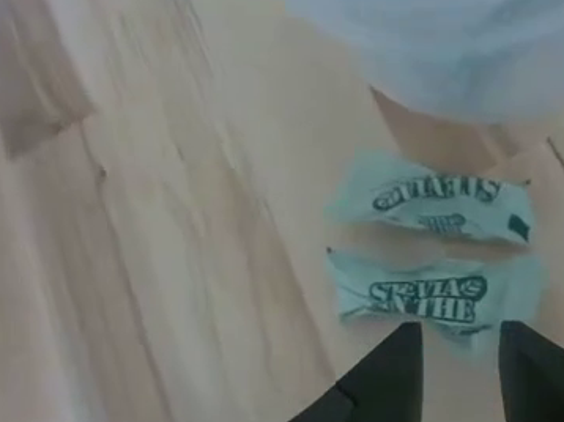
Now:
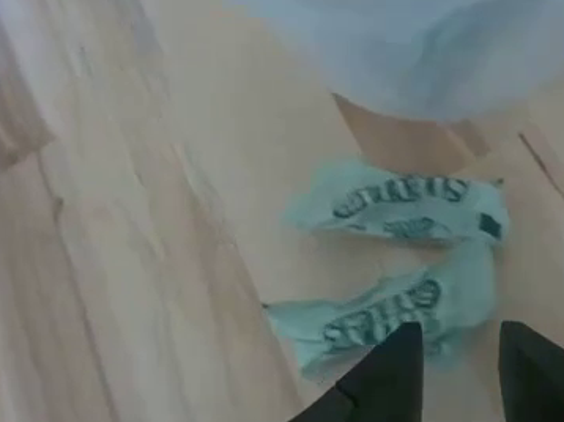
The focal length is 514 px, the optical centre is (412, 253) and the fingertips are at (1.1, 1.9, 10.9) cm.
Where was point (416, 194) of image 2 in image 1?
[451, 192]
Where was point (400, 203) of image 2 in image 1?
[436, 200]
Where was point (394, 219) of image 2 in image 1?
[429, 214]
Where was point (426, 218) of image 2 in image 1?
[458, 214]
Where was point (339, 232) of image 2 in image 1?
[378, 223]
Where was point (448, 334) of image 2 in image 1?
[483, 327]
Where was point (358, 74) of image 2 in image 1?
[396, 78]
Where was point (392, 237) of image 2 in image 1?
[426, 230]
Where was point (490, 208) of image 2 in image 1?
[519, 210]
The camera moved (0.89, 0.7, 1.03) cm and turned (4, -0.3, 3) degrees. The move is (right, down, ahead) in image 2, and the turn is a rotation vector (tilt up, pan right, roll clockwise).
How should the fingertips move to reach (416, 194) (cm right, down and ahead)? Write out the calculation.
In image 1: (451, 192)
Lens distortion: small
Without the rotation = (451, 192) rotated by (-4, 0.3, -3) degrees = (451, 226)
Disparity in x = 451 - 416 = 35 px
Pixels from centre = 451 - 412 = 39 px
Depth = (focal length * move right - pixels from centre * move ahead) / disparity = (514 * 0.89 - 39 * 1.03) / 35 = (457.46 - 40.17) / 35 = 417.29 / 35 = 11.9 cm
Right of the camera = (x - centre x) * depth / focal length = (416 - 412) * 11.9 / 514 = 0.1 cm
Down from the camera = (y - centre y) * depth / focal length = (194 - 253) * 11.9 / 514 = -1.4 cm
Offset = (right, down, depth) - fingertips = (0.1, -1.4, 11.9) - (1.1, 1.9, 10.9) = (-1.0, -3.3, 1.0) cm
Would closing now pinch that exact spot? no
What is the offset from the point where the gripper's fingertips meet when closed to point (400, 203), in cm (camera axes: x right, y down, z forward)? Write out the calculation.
In image 1: (436, 200)
Lens distortion: small
Without the rotation = (436, 200) rotated by (-4, 0.3, -3) degrees = (437, 235)
Disparity in x = 437 - 400 = 37 px
Pixels from centre = 437 - 412 = 25 px
Depth = (focal length * move right - pixels from centre * move ahead) / disparity = (514 * 0.89 - 25 * 1.03) / 37 = (457.46 - 25.75) / 37 = 431.71 / 37 = 11.7 cm
Right of the camera = (x - centre x) * depth / focal length = (400 - 412) * 11.7 / 514 = -0.3 cm
Down from the camera = (y - centre y) * depth / focal length = (203 - 253) * 11.7 / 514 = -1.1 cm
Offset = (right, down, depth) - fingertips = (-0.3, -1.1, 11.7) - (1.1, 1.9, 10.9) = (-1.4, -3.0, 0.8) cm
Would closing now pinch that exact spot? no
